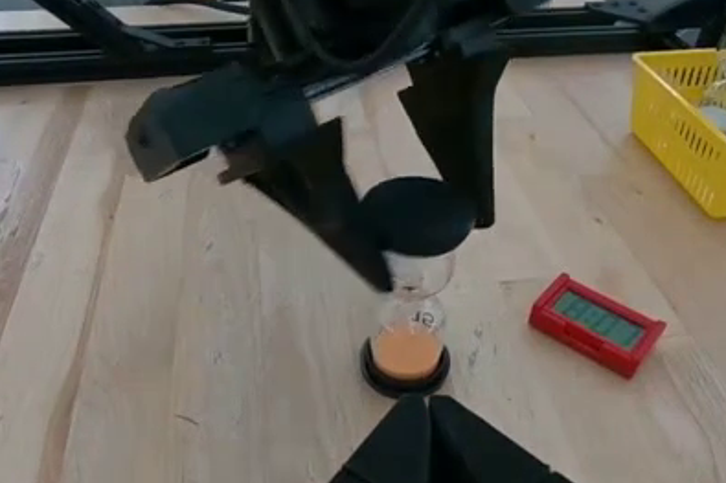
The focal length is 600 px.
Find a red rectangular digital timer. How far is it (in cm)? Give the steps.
Pixel: (578, 314)
Edge pixels: (541, 297), (649, 352)
Span in pixels = √((649 - 541)² + (352 - 297)²) = 121 px
Real span ≈ 6.2 cm
Distance from the camera = focal length · real span / span in pixels = 600 · 6.2 / 121 = 30.7 cm
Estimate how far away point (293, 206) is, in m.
0.22
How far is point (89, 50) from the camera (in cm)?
53.5
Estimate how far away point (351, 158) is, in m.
0.45
